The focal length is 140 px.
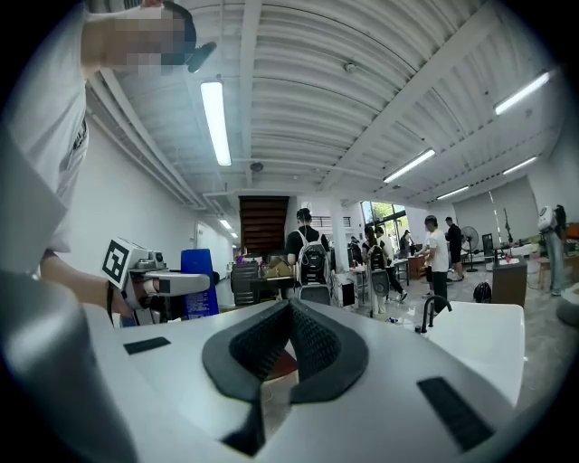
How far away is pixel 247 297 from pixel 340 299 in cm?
179.4

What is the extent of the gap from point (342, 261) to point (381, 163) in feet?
7.500

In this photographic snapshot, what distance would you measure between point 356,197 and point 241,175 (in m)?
2.969

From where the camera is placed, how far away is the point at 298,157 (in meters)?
2.245

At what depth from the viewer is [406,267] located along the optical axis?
3.164 m

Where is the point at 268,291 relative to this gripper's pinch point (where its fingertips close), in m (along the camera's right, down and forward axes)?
(-0.436, 1.151, 2.476)

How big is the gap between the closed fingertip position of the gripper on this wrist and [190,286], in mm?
156

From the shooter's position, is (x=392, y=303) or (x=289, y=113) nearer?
(x=289, y=113)

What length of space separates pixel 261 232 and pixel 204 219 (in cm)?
200.4

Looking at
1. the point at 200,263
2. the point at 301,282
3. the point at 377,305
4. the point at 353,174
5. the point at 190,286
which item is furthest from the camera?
the point at 353,174

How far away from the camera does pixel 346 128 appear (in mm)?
1605

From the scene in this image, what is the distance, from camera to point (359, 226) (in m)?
6.485

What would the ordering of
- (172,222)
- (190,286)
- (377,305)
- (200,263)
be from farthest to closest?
(172,222)
(377,305)
(200,263)
(190,286)

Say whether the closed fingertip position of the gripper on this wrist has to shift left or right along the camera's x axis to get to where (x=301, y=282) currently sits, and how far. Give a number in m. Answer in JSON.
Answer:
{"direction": "right", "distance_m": 0.114}

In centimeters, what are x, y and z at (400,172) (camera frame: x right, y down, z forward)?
(206.9, -111.7, 204.7)

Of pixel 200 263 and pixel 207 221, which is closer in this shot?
pixel 200 263

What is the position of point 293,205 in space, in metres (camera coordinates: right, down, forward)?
(0.078, -0.644, 3.374)

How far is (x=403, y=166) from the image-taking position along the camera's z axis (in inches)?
76.33

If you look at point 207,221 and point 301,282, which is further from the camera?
point 207,221

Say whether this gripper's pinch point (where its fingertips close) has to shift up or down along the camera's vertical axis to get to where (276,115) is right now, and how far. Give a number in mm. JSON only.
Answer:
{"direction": "up", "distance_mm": 1497}

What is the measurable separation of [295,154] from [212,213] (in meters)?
3.300

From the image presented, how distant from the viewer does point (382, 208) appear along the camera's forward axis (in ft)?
20.210

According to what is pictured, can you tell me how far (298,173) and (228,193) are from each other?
1.527m

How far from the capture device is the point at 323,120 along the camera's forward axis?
4.911 feet

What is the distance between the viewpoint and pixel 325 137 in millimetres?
1780

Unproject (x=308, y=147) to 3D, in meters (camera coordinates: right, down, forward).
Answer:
(0.286, -1.362, 2.013)

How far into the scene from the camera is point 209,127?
42.66 inches
